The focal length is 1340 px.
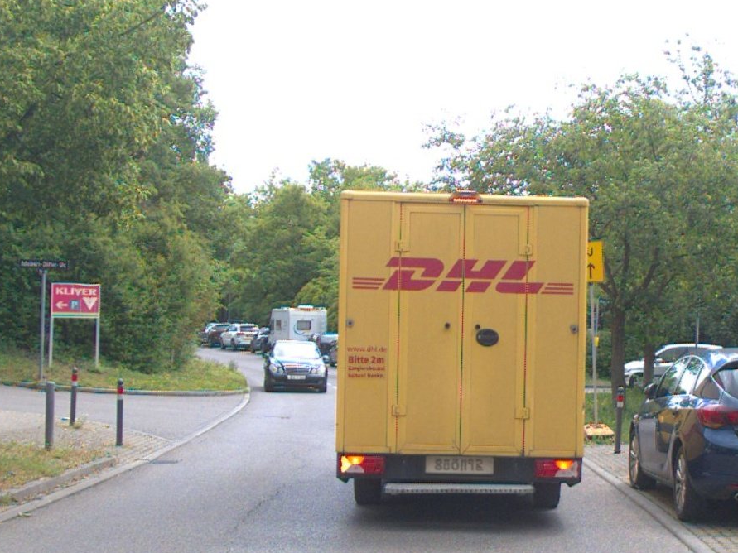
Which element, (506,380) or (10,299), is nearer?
(506,380)

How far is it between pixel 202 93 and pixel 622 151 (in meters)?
27.9

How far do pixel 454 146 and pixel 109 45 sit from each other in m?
13.9

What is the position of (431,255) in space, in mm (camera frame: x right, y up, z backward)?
(517, 165, -10981)

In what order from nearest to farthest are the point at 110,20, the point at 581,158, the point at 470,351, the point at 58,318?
the point at 470,351, the point at 110,20, the point at 581,158, the point at 58,318

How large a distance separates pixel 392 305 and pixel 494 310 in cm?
83

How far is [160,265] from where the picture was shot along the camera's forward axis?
1463 inches

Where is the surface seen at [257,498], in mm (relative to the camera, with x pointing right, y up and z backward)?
(-1081, -2065, -13089)

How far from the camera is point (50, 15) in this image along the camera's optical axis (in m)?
13.1

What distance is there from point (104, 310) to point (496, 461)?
26.2m

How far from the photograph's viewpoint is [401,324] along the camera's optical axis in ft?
35.6

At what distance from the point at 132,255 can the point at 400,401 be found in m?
25.9

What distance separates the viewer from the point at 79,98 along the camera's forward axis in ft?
42.8

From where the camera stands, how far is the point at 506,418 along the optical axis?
10.9 m

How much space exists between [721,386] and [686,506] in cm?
105

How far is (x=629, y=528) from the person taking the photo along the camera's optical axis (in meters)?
11.1

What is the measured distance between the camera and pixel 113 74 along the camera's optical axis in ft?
45.6

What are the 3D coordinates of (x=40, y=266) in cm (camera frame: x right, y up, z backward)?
(-768, 21, -3244)

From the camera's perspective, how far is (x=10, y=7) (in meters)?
12.1

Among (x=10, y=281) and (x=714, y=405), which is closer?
(x=714, y=405)

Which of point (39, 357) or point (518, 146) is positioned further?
point (39, 357)

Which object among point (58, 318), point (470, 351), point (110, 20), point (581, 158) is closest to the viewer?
point (470, 351)

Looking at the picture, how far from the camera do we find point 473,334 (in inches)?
428
